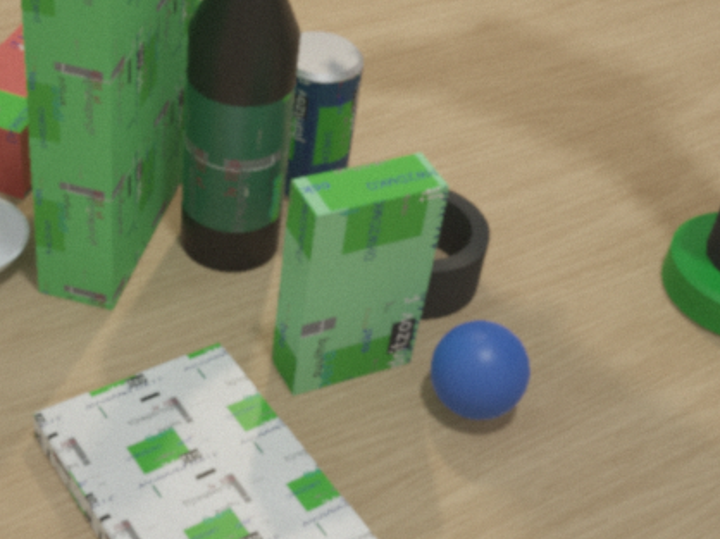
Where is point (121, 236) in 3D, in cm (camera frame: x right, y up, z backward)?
(-16.6, 2.3, -88.7)

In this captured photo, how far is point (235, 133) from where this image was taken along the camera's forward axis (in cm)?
87.1

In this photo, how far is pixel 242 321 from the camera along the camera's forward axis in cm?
92.0

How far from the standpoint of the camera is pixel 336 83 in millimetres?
953

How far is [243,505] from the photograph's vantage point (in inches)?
30.39

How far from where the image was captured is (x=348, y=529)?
769 mm

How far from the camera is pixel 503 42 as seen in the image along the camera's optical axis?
1.248 meters

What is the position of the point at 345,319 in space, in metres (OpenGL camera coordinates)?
(-0.010, -0.033, -0.843)

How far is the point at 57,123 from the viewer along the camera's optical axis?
0.811 metres

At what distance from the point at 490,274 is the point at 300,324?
0.709ft

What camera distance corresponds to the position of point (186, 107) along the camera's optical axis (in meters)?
0.887

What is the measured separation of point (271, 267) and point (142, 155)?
138 mm

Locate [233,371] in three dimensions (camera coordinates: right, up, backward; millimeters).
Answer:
(-85, -68, -853)

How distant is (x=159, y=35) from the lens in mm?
864
